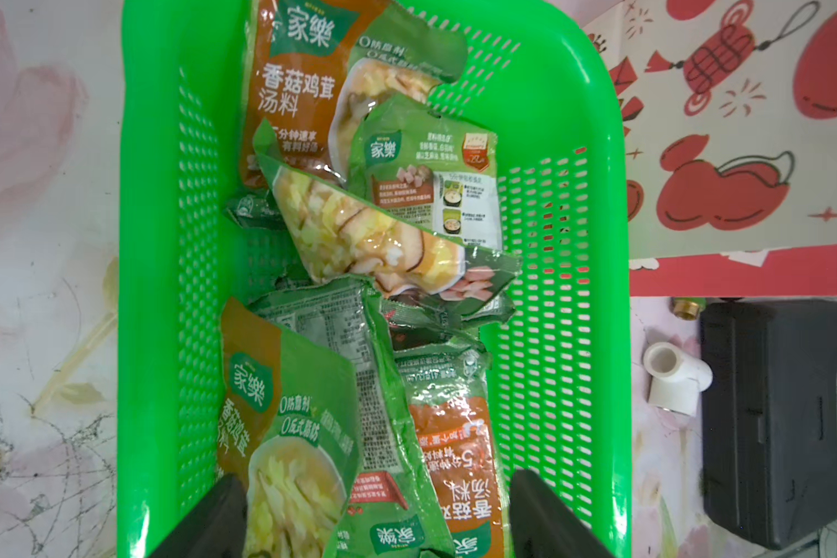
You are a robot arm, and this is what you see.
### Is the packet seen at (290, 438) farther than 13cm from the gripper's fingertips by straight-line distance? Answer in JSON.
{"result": false}

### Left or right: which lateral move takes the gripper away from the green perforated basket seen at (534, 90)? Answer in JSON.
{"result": "left"}

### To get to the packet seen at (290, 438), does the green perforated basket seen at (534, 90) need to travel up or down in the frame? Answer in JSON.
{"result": "down"}

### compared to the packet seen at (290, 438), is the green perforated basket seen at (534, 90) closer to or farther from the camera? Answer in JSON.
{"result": "farther"}

